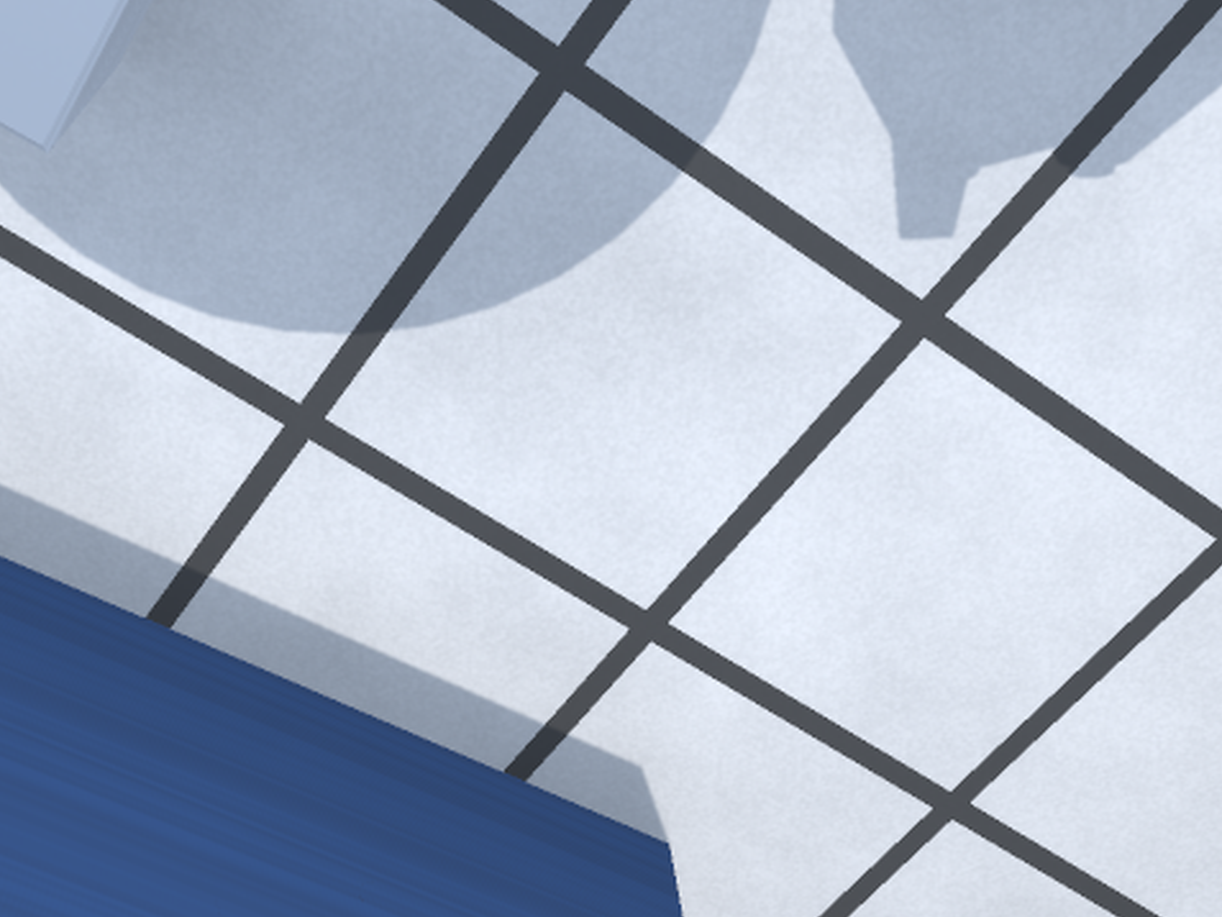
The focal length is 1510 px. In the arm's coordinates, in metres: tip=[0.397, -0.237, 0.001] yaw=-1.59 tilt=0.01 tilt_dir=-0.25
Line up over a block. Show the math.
Block: pixel (34, 795)
Going straight down, the gripper lands at: (502, 375)
Error right in the picture ~ -0.049 m
Error up in the picture ~ -0.029 m
Picture right, in the arm's axes = (cos(yaw), sin(yaw)) = (cos(-1.59), sin(-1.59)) = (-0.019, -1.000)
Picture up, in the arm's axes = (-sin(yaw), cos(yaw)) = (1.000, -0.019)
Move = error right * picture right + error up * picture up = -0.049 * (-0.019, -1.000) + (-0.029) * (1.000, -0.019) = (-0.028, 0.050) m
Goal = tip + move = (0.397, -0.237) + (-0.028, 0.050) = (0.369, -0.187) m
Length of the move = sqrt((-0.028)**2 + 0.050**2) = 0.057 m
Lined up before the move (within 0.02 m)? 0.057 >= 0.02, so no
